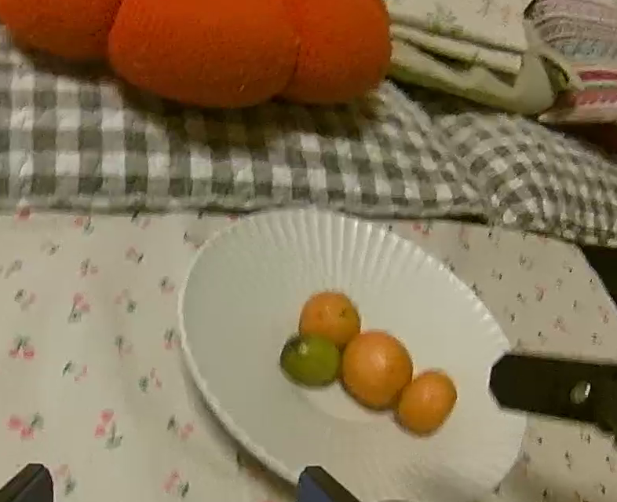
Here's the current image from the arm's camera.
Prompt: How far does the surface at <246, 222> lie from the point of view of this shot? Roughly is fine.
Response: 0.36 m

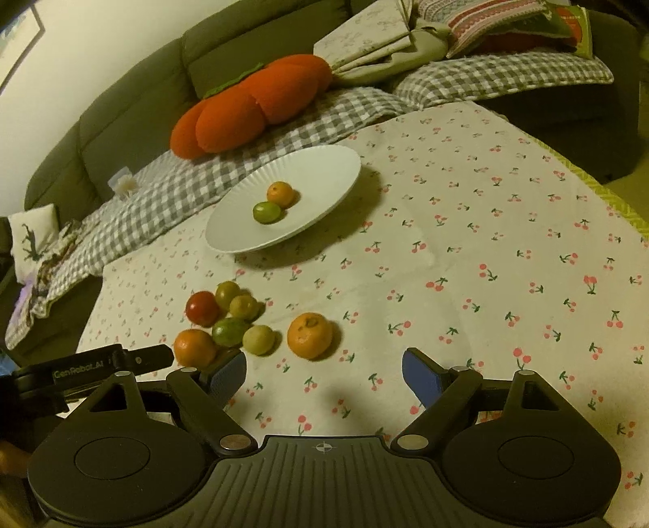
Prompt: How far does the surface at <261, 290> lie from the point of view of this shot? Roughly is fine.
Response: 0.31 m

